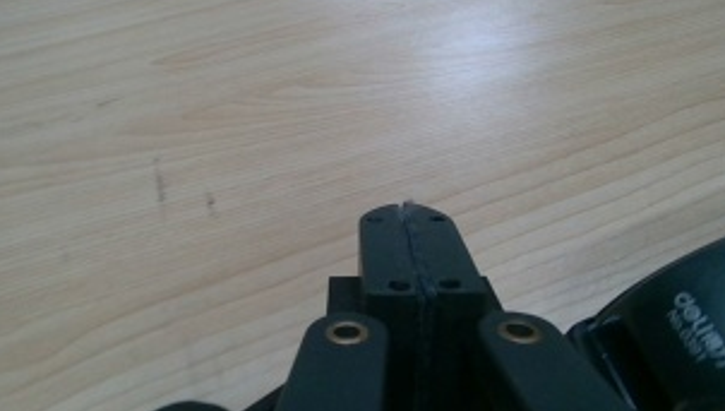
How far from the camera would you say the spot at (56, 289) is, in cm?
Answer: 20.5 cm.
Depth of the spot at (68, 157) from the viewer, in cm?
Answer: 25.2 cm.
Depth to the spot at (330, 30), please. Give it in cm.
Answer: 31.7 cm.
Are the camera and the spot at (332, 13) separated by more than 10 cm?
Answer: Yes.
